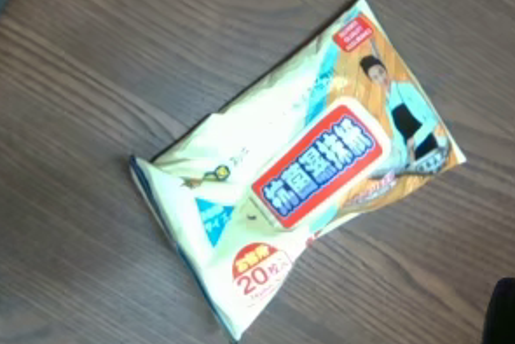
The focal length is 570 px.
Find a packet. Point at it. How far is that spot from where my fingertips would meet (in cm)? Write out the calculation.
Where the fingertips would meet: at (172, 311), depth ≈ 9.5 cm
Packet: at (329, 142), depth ≈ 36.8 cm
Ahead = object depth − fingertip depth = 36.8 − 9.5 = 27.3 cm
Right of the fingertips ≈ 9.9 cm
Down from the fingertips ≈ -1.3 cm
Straight-line distance = √(ahead² + right² + down²) = √(27.3² + 9.9² + (-1.3)²) = 29.1 cm
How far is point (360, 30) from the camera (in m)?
0.393
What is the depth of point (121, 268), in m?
0.383
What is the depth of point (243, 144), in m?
0.382
